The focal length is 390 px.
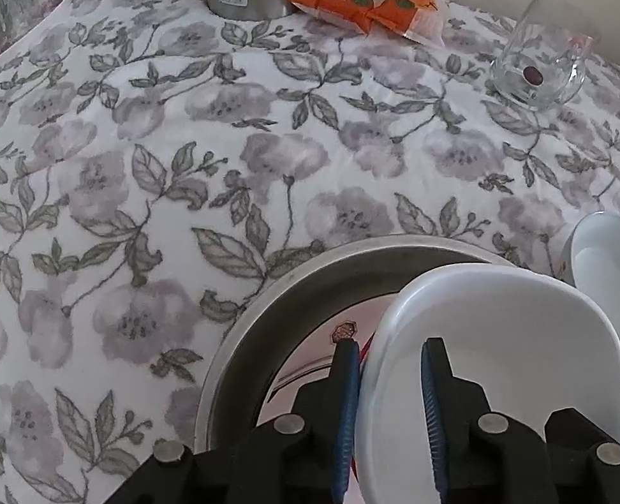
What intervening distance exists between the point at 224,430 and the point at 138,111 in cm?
28.1

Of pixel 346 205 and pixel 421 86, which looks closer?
pixel 346 205

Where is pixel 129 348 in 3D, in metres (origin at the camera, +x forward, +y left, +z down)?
(0.239, 0.123, 0.063)

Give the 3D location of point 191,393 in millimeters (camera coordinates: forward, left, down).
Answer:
(231, 79, 88)

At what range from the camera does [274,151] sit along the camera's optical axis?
300 millimetres

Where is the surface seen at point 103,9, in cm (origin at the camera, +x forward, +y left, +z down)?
(38.8, 28.8, -30.6)

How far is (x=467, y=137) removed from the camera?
32.6cm

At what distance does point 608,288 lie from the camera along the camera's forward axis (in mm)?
253

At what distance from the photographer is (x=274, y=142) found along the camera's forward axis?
0.30 meters

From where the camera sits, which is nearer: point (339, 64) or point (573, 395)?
point (573, 395)

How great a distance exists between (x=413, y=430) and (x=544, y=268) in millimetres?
204

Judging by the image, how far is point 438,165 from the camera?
1.018ft

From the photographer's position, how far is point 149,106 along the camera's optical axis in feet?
1.04

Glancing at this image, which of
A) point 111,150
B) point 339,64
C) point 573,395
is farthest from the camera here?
point 339,64

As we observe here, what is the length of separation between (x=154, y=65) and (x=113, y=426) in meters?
0.32

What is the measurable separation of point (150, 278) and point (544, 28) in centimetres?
39.6

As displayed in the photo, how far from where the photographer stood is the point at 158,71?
336mm

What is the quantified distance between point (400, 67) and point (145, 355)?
1.087 feet

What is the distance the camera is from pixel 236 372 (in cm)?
17.7

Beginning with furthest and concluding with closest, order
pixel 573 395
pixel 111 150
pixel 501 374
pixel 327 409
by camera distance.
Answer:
1. pixel 111 150
2. pixel 501 374
3. pixel 573 395
4. pixel 327 409

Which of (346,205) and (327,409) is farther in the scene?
(346,205)

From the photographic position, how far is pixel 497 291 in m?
0.14

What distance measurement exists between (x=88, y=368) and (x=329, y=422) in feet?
0.72
